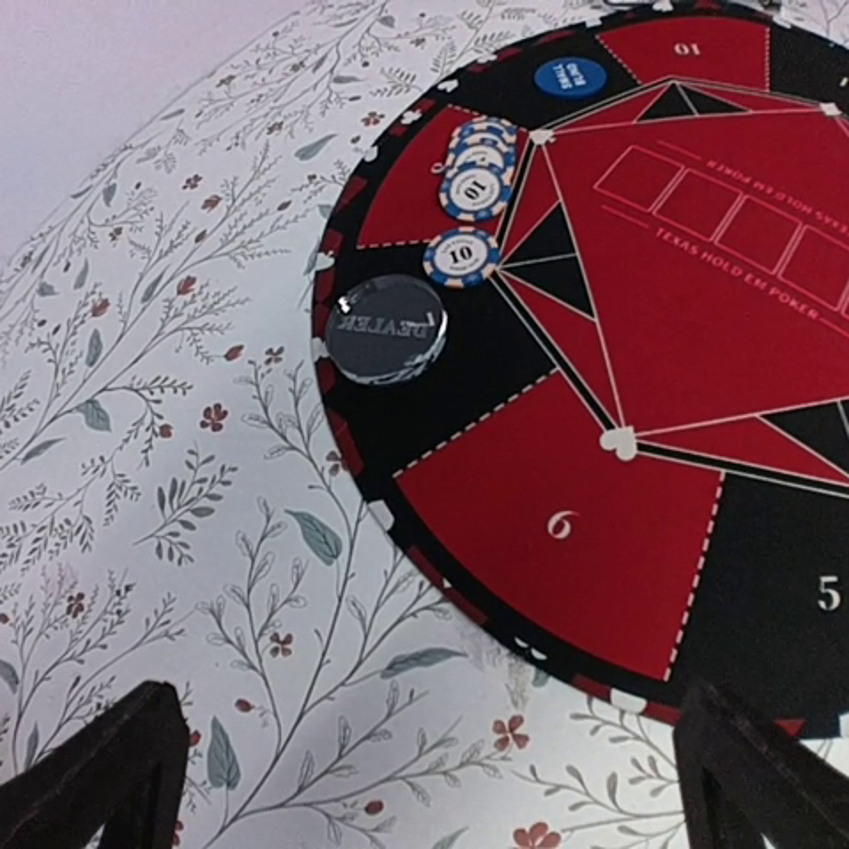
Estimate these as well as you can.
Viewed upside down, would the blue disc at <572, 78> look higher in the photo than the chip at <462, 257>?
Answer: no
Moving your eyes downward from the top of the picture, which do you hit first: the chip at <462, 257> or the blue disc?
Answer: the blue disc
If a marble started at the blue disc and rolled straight toward the right edge of the photo, would it cross the photo's centre line?
Answer: no
Would turning the camera to the right make the blue disc drift toward the edge of the frame?
Answer: no
